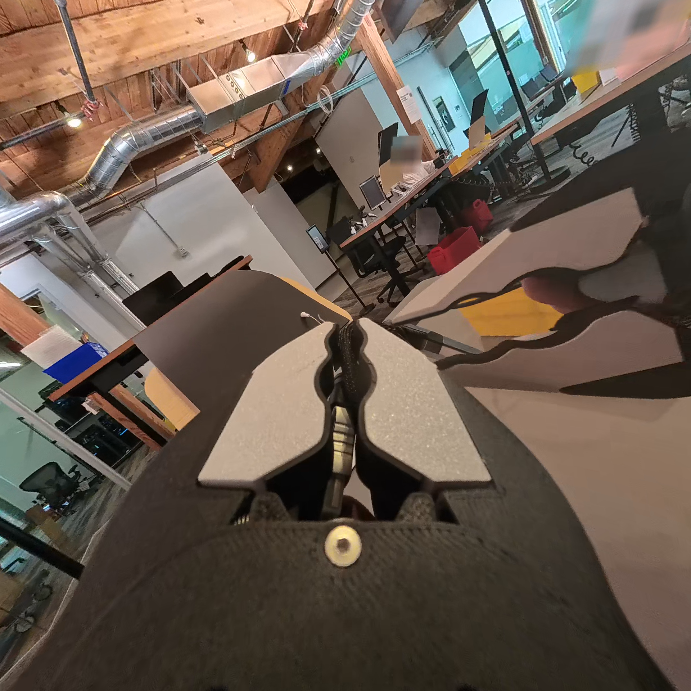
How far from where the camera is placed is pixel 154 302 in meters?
1.71

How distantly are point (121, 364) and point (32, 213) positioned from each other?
6.183 feet

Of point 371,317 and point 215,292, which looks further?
point 371,317

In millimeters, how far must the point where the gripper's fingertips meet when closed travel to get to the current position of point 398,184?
3010

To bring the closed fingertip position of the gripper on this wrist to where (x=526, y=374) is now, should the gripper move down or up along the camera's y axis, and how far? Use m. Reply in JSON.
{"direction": "down", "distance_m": 0.023}

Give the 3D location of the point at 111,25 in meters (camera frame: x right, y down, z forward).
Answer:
(-1.922, -2.632, 2.383)

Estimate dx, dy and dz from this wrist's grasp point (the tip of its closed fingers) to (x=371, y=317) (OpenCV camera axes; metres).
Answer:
(0.303, -0.314, 3.269)

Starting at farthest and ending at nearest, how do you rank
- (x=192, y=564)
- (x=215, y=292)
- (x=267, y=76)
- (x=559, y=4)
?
1. (x=559, y=4)
2. (x=267, y=76)
3. (x=215, y=292)
4. (x=192, y=564)

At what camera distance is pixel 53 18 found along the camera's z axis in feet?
7.22

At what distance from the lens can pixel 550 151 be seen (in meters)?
4.24

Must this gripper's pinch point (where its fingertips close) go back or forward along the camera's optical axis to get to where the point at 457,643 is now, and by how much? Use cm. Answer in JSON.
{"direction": "back", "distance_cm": 10.3}

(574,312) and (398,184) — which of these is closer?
(574,312)

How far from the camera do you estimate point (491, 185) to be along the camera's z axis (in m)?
3.38

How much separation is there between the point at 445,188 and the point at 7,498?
6613mm

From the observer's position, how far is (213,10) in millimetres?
2774

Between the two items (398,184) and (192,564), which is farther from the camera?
(398,184)

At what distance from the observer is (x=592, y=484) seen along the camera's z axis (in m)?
0.27

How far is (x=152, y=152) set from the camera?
11.884 feet

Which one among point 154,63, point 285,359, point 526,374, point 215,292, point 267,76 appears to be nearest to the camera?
point 285,359

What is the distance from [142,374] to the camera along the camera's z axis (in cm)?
350.2

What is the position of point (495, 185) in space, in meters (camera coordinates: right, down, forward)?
(1.800, -1.920, 3.472)

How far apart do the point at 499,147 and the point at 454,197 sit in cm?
86.9

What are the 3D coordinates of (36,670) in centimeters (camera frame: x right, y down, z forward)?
(-4.3, 4.5, 4.0)

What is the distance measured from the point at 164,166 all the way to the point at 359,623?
445.3cm

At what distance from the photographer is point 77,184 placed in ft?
9.27

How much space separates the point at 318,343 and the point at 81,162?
15.397ft

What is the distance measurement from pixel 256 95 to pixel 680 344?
14.188ft
